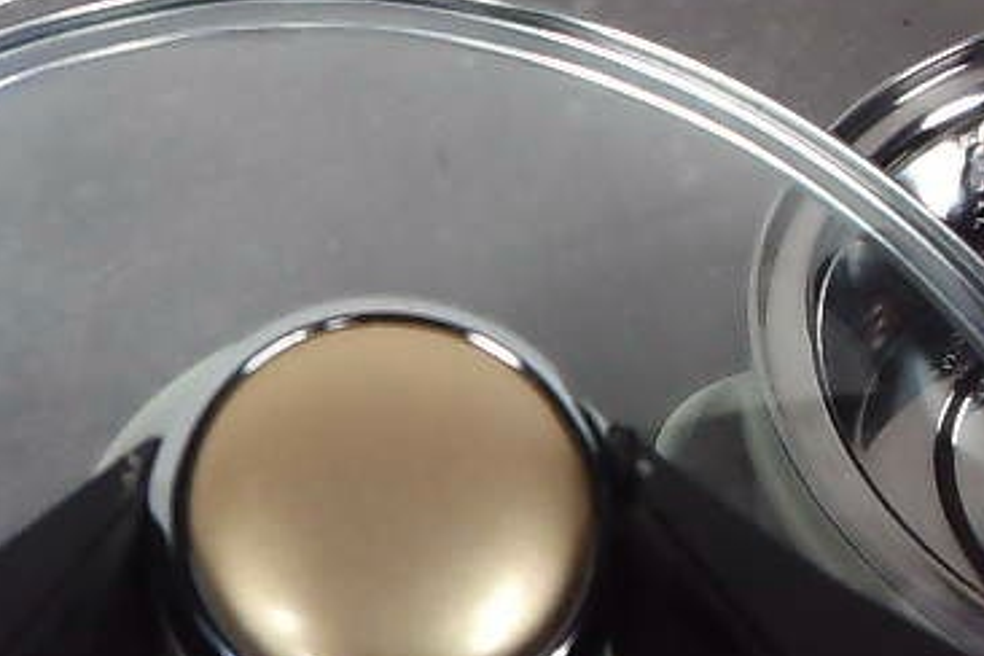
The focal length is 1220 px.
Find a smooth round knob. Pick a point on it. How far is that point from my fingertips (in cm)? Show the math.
Where the fingertips would meet: at (385, 471), depth ~ 13.3 cm
Smooth round knob: at (393, 479), depth ~ 10.6 cm
Forward = object depth - fingertip depth = 10.6 - 13.3 = -2.7 cm
Right of the fingertips ~ 0.1 cm
Down from the fingertips ~ -0.5 cm
Distance = sqrt(forward**2 + right**2 + down**2) = sqrt((-2.7)**2 + 0.1**2 + (-0.5)**2) = 2.7 cm
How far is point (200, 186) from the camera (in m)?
0.614
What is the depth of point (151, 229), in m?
0.613
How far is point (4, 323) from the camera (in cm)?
62.8
